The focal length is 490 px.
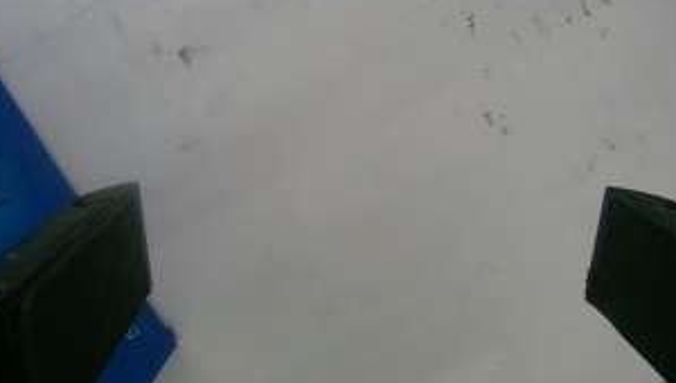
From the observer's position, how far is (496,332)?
0.811 ft

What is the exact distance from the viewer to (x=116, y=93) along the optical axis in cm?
22.0

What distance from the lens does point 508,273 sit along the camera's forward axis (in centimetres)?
24.3

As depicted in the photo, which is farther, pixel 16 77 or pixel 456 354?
pixel 456 354

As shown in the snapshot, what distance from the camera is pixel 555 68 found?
230 mm

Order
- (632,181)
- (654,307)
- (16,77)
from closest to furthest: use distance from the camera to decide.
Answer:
1. (654,307)
2. (16,77)
3. (632,181)

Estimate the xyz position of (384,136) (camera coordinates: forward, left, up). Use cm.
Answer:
(23.0, -2.1, 2.6)

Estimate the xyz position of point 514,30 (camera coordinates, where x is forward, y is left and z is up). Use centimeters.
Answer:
(22.7, -8.2, 7.5)

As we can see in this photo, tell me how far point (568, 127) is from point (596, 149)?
0.68 inches

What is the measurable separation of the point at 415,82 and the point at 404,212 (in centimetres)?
6.2

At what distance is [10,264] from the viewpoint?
0.212 ft

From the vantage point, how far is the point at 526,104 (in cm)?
23.2

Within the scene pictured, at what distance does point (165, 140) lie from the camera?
224 mm

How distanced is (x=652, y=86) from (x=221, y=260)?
22.0 centimetres

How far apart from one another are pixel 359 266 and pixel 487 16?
132 millimetres

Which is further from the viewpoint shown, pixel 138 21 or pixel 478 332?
pixel 478 332

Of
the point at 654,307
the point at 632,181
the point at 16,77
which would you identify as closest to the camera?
the point at 654,307

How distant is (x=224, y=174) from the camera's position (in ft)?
0.749

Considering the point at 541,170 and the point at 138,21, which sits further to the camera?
the point at 541,170

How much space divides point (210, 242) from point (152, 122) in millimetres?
62

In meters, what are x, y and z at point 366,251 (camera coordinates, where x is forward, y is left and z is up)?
(0.238, -0.013, -0.029)

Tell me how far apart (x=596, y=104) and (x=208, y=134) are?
0.183 metres

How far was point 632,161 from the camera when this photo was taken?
9.38 inches
